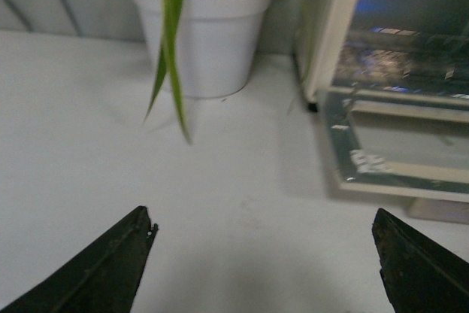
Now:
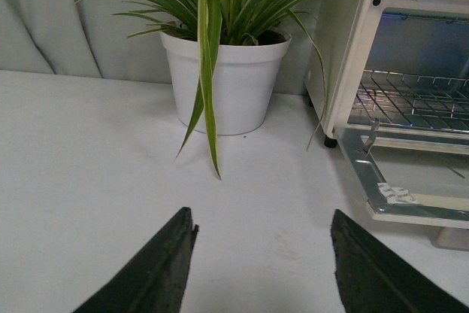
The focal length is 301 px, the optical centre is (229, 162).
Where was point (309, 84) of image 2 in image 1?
[297, 43]
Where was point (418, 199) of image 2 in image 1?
[393, 167]
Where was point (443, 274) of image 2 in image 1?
hidden
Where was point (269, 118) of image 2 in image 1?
[252, 80]
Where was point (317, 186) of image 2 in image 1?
[293, 152]
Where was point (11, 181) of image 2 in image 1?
out of view
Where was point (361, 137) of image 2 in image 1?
[343, 101]
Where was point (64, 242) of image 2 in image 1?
[21, 208]
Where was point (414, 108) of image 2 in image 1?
[406, 70]
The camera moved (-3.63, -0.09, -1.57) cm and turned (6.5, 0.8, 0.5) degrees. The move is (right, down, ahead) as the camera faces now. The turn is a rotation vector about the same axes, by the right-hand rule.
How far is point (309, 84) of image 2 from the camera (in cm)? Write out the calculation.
Same point in image 1: (297, 43)
Lens distortion: small
Corrected for the turn = (297, 43) rotated by (-6.5, -0.8, -0.5) degrees = (289, 81)
Parallax in x = 289 - 309 = -20 px
Pixels from centre = 289 - 229 = 60 px
Depth = (focal length * move right - pixels from centre * move ahead) / parallax = (301 * (-3.63) - 60 * (-1.57)) / (-20) = (-1092.63 - (-94.2)) / (-20) = -998.43 / (-20) = 49.9 cm
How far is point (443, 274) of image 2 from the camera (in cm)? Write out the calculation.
Same point in image 1: hidden, so can't triangulate
Depth ~ 26.0 cm
